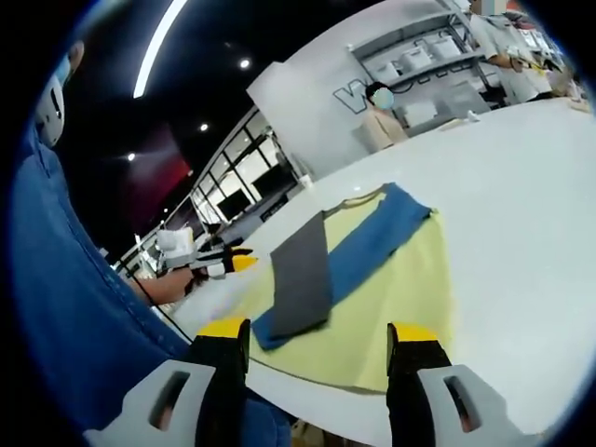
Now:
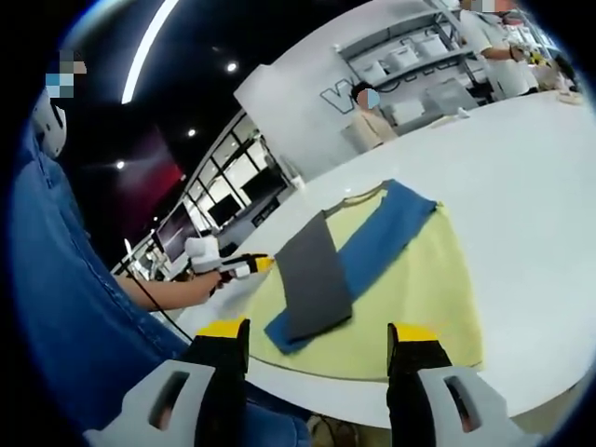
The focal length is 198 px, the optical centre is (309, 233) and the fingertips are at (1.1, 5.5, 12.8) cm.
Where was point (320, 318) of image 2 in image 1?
[302, 318]
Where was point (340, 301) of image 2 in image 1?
[323, 303]
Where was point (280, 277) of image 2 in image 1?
[272, 276]
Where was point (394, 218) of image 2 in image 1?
[386, 223]
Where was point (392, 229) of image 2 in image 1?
[382, 234]
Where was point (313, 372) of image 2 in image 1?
[287, 371]
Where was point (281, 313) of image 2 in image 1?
[267, 311]
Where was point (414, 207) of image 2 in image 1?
[408, 213]
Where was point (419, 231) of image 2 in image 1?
[409, 237]
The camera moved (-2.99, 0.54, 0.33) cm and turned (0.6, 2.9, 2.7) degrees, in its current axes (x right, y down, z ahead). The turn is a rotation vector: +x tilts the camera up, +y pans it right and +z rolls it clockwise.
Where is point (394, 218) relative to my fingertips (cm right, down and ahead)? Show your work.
Match in image 1: (386, 223)
Lens distortion: small
Corrected for the turn = (386, 223) rotated by (-0.6, -2.9, -2.7) degrees = (374, 222)
Disparity in x = 374 − 394 = -20 px
Pixels from centre = 374 − 309 = 65 px
Depth = (focal length × move right − pixels from centre × move ahead) ÷ disparity = (198 × (-2.99) − 65 × 0.33) ÷ (-20) = (-592.02 − 21.45) ÷ (-20) = -613.47 ÷ (-20) = 30.7 cm
Right of the camera ≈ 14.0 cm
Down from the camera ≈ -2.4 cm
Offset = (right, down, depth) − fingertips = (14.0, -2.4, 30.7) − (1.1, 5.5, 12.8) = (12.9, -7.9, 17.9) cm
If I closed now, would that point be between the fingertips? no
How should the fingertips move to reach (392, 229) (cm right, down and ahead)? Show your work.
Match in image 1: (382, 234)
Lens distortion: too large to triangulate
Depth by eye ≈ 28.3 cm
Right of the camera ≈ 12.6 cm
Down from the camera ≈ -0.5 cm
Offset = (right, down, depth) − fingertips = (12.6, -0.5, 28.3) − (1.1, 5.5, 12.8) = (11.5, -6.0, 15.5) cm
If I closed now, would that point be between the fingertips? no
